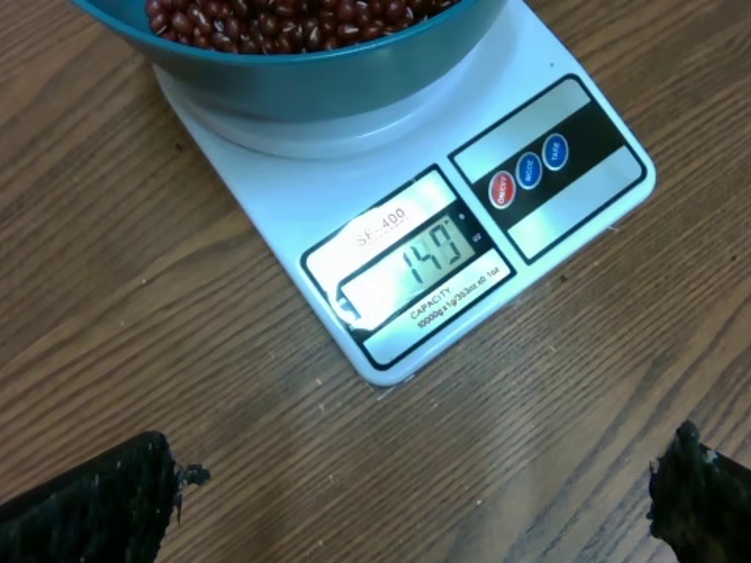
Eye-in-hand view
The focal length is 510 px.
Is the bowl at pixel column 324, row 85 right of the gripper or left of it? left
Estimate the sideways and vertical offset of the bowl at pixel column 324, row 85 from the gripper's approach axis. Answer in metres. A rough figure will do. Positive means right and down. -0.03, -0.06
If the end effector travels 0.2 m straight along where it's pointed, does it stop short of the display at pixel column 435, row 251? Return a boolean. False
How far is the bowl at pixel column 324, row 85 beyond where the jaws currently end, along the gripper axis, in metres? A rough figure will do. 0.08
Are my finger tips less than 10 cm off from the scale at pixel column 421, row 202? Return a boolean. False
